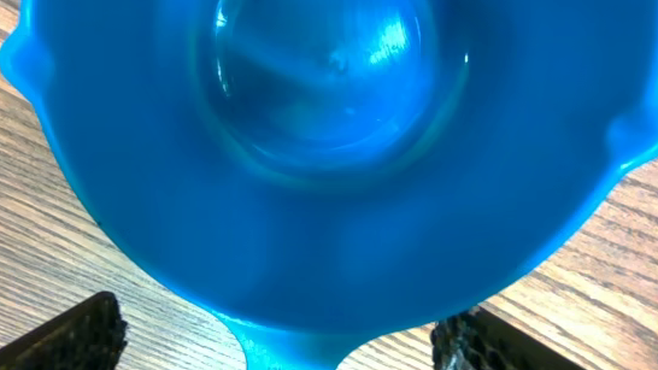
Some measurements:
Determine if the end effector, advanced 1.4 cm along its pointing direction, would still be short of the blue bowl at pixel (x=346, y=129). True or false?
true

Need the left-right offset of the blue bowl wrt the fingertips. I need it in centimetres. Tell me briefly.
For the blue bowl: 1.7 cm right.

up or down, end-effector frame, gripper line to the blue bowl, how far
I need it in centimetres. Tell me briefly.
Around 3.8 cm up, I think.

